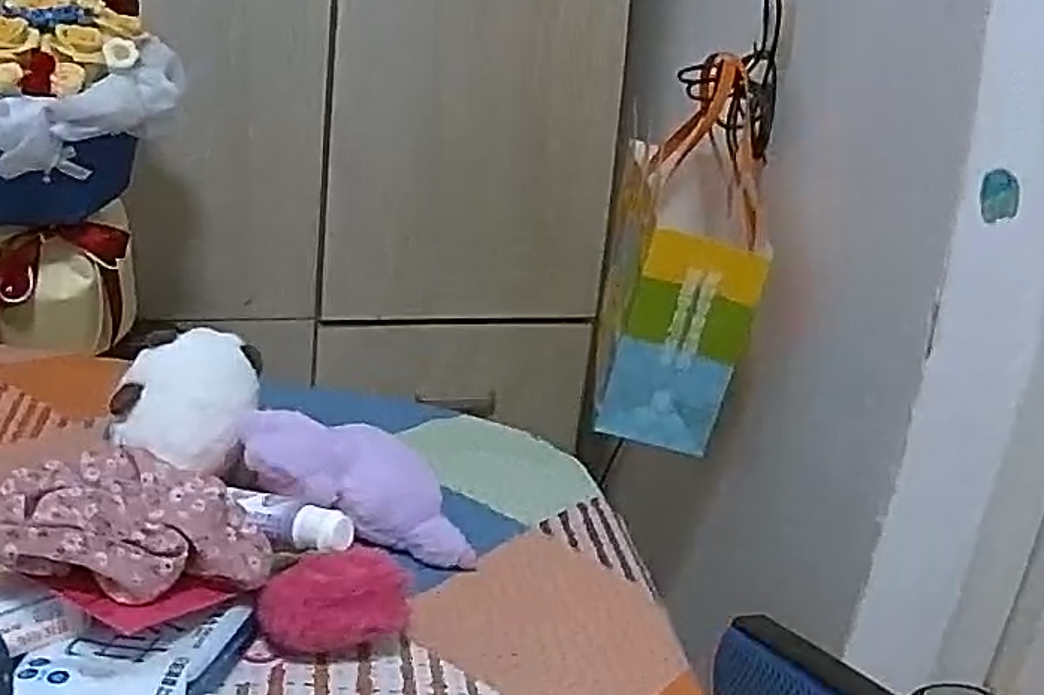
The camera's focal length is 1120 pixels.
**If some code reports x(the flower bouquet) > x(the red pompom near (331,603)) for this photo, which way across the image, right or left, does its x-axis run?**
left

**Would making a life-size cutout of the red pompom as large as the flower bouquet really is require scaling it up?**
yes

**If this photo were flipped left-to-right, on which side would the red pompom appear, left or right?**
right

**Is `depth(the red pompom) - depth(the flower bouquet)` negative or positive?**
negative

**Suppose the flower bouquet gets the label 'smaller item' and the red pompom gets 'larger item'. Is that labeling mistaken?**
yes

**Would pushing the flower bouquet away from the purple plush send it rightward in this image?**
no

